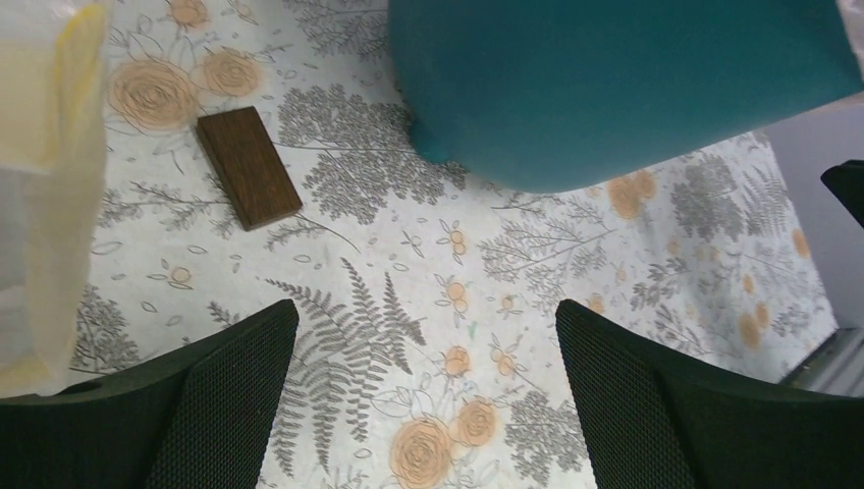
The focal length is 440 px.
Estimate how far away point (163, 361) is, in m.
0.092
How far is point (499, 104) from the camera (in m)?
0.220
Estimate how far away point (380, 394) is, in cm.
24.4
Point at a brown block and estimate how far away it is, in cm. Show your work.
Position in the image: (247, 167)
Edge pixels: (221, 112), (275, 221)
Size in the image = √((275 − 221)² + (221 − 112)²) = 122 px
Real size ≈ 6.1 cm
Depth = focal length × real size / size in the image = 440 × 6.1 / 122 = 22.0 cm
